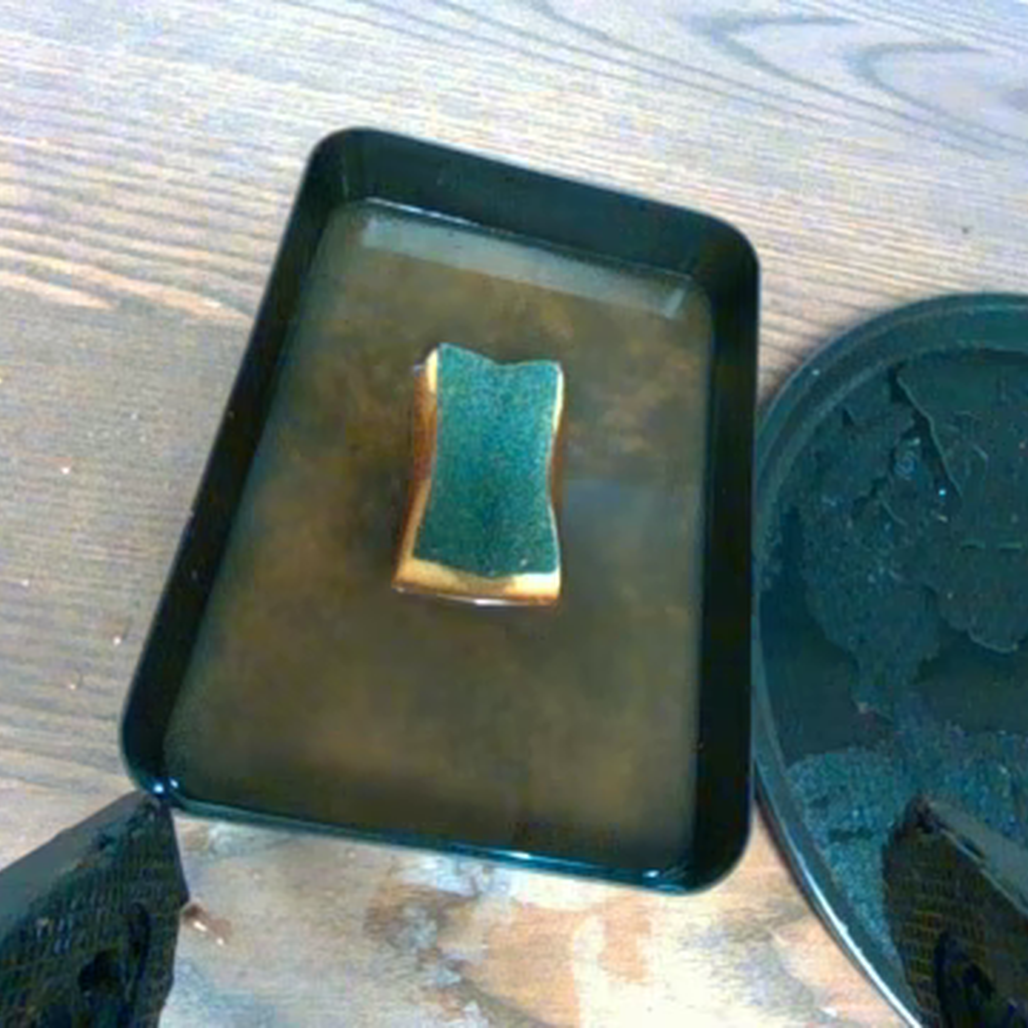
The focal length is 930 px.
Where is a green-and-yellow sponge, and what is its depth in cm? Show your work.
Position in the image: (492, 475)
Opposite edges: (414, 468), (553, 484)
Size in the image = sqrt((553 - 414)**2 + (484 - 468)**2) = 140 px
Real size ~ 4.9 cm
Depth = focal length * real size / size in the image = 930 * 4.9 / 140 = 32.5 cm
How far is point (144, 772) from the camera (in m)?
0.27
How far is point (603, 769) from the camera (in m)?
0.32
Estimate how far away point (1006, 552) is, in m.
0.39
